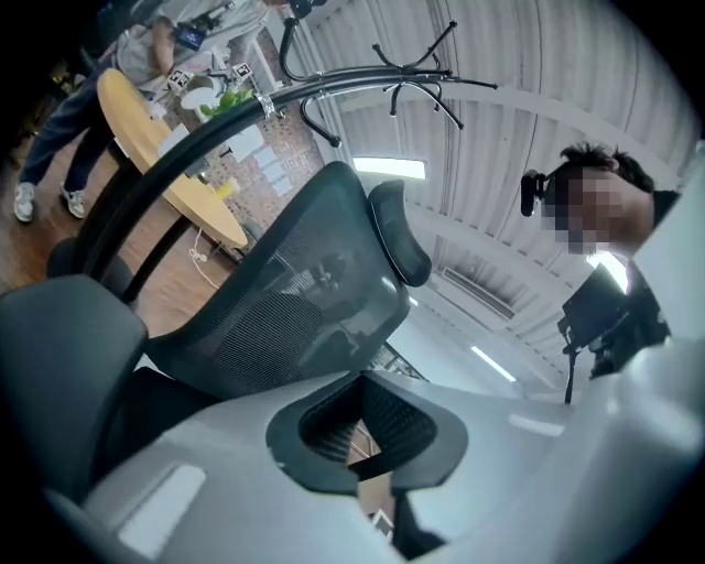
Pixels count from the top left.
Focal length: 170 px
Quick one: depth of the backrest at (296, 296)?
0.29 metres.
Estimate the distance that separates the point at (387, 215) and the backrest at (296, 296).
0.30 metres.
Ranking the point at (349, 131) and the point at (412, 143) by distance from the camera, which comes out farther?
The point at (349, 131).
